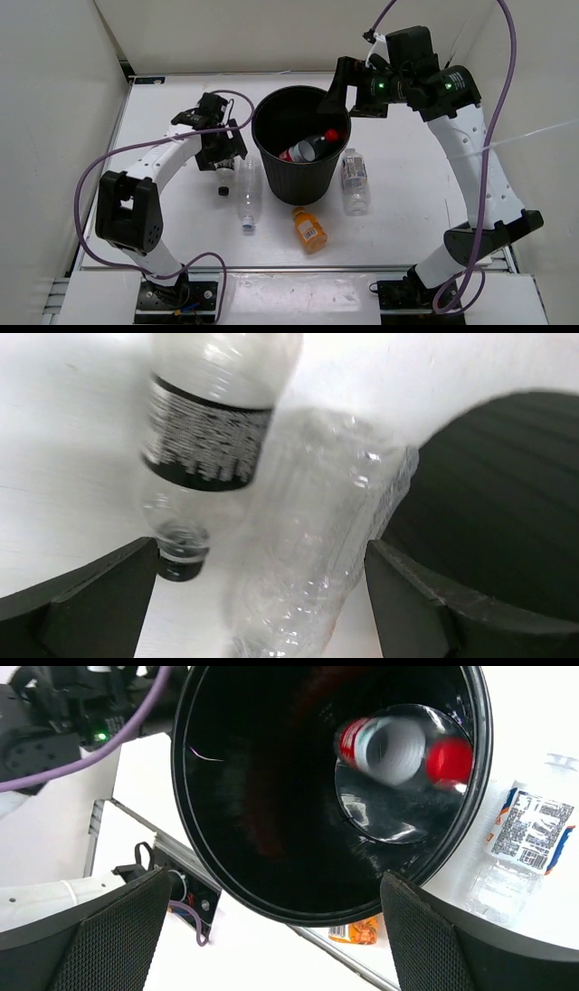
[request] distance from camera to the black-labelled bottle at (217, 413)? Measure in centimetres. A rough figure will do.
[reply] 15 cm
